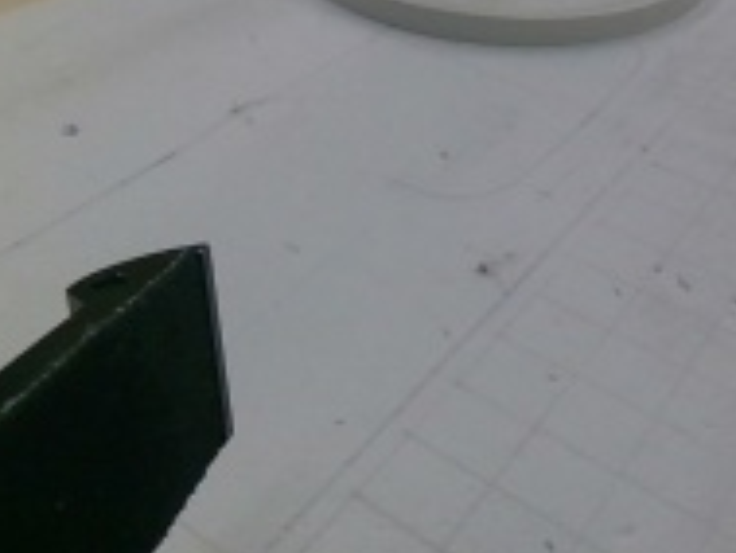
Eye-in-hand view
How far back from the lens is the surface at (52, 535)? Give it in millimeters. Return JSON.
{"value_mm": 71}
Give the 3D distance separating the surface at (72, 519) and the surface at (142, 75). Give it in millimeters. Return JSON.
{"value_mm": 284}
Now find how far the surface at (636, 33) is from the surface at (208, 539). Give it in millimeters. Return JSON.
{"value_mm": 273}
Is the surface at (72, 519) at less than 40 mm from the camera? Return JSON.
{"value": false}
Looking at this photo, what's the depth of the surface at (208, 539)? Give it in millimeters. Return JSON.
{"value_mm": 188}
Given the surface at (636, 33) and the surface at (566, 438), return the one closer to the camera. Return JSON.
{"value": "surface at (566, 438)"}
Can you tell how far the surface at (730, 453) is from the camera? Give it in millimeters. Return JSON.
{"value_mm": 192}
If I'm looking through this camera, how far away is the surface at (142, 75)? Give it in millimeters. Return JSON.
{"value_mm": 334}
